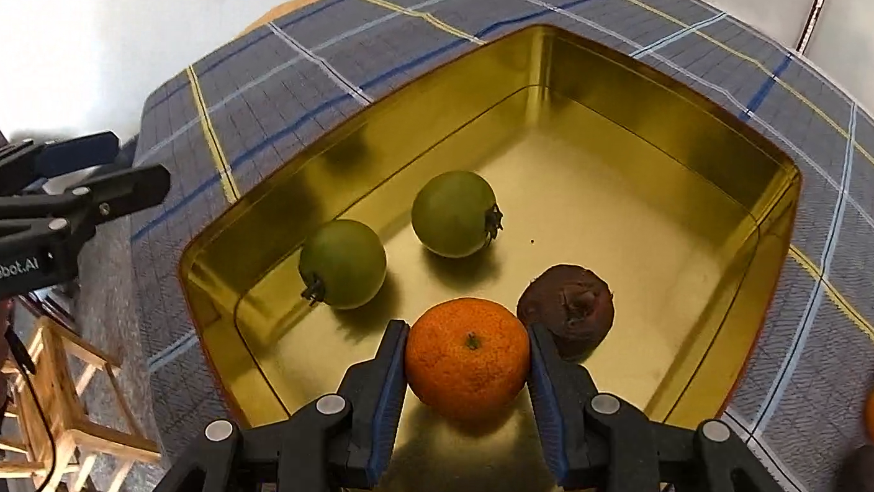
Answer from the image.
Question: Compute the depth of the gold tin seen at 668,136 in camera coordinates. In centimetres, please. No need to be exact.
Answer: 19 cm

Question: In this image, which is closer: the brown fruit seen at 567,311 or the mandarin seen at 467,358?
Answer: the mandarin

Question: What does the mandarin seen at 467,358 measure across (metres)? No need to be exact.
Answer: 0.04 m

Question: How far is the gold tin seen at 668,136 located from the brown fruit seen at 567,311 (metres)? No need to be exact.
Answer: 0.13 m

